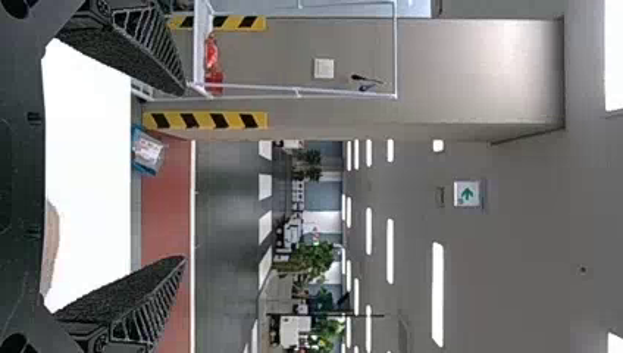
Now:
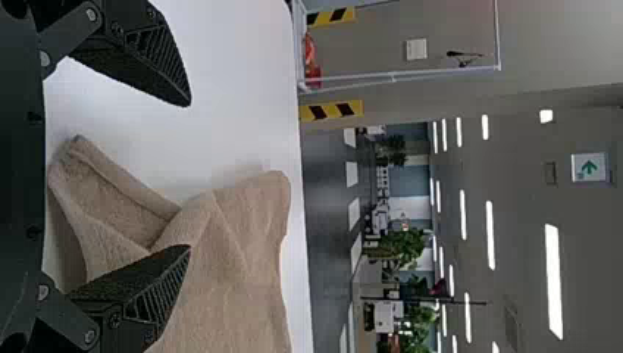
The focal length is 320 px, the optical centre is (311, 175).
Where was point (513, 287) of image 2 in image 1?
[407, 300]
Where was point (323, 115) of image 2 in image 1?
[225, 124]
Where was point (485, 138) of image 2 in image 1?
[390, 161]
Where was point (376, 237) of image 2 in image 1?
[287, 251]
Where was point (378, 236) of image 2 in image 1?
[289, 249]
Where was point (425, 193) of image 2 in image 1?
[337, 208]
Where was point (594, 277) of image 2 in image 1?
[468, 291]
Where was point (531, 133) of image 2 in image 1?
[426, 159]
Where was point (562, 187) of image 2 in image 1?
[447, 210]
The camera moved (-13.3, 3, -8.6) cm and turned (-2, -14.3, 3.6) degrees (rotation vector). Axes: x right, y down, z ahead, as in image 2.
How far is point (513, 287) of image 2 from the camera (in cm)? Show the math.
Match in image 1: (407, 300)
Lens distortion: small
Corrected for the turn = (407, 300) rotated by (2, 14.3, -3.6) degrees = (510, 292)
Disparity in y = 292 - 287 = 5 px, too small to triangulate
Depth by eye: about 485.7 cm
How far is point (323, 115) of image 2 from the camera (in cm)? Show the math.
Match in image 1: (225, 124)
Lens distortion: small
Corrected for the turn = (225, 124) rotated by (2, 14.3, -3.6) degrees = (303, 117)
Disparity in x = 303 - 323 = -20 px
Pixels from centre = 303 - 311 = -8 px
Depth = (focal length * move right - pixels from centre * move ahead) / disparity = (320 * (-13.3) - (-8) * (-8.6)) / (-20) = (-4256 - 68.8) / (-20) = -4324.8 / (-20) = 216.2 cm
